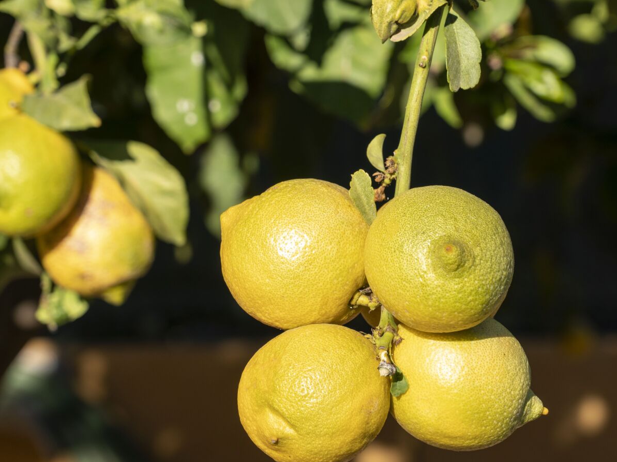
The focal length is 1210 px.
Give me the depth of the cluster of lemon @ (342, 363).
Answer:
0.519 metres
